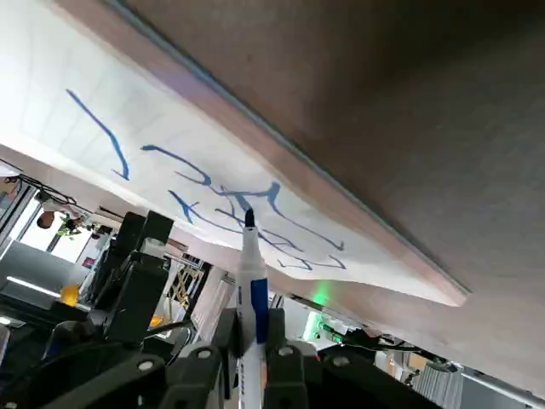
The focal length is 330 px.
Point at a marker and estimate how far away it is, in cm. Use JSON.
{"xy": [252, 287], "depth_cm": 14.0}
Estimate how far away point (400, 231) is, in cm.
11.5
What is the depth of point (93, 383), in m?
0.095
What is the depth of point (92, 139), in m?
0.129
